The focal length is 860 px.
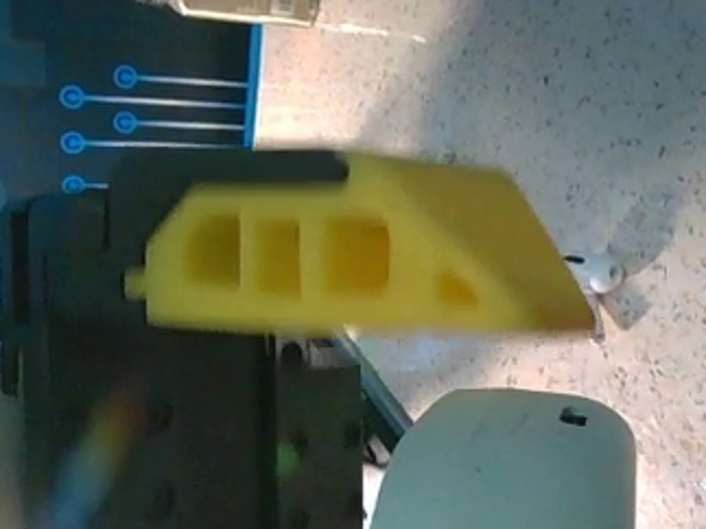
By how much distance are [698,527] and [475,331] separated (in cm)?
18.7

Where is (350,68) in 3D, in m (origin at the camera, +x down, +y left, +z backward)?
(-0.114, 0.000, -0.512)

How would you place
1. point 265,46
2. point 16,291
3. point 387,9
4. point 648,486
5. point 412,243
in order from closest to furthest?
point 412,243 → point 16,291 → point 648,486 → point 387,9 → point 265,46

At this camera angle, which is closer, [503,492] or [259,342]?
[503,492]

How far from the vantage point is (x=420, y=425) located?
8.9 cm

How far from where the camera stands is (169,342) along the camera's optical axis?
0.505 ft

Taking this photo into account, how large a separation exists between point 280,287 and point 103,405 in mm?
46

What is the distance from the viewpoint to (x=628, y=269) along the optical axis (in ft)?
0.93

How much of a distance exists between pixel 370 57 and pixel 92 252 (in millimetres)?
357

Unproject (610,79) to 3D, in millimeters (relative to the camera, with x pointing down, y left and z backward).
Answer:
(-64, -89, -291)

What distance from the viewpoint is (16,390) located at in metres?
0.16

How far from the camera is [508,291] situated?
0.362ft

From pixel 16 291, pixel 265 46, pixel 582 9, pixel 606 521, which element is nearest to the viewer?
pixel 606 521

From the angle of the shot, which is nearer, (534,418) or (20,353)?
(534,418)

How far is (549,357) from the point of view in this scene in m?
0.33

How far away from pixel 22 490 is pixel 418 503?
100mm

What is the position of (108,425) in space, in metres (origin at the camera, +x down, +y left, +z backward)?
(0.027, 0.041, -0.151)

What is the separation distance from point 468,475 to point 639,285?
21.7cm

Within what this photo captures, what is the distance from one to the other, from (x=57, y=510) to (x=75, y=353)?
0.088ft

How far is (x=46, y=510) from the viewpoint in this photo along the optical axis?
14.9 cm

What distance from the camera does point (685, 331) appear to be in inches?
10.19

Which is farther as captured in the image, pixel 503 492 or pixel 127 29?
pixel 127 29

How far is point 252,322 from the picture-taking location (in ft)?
0.41
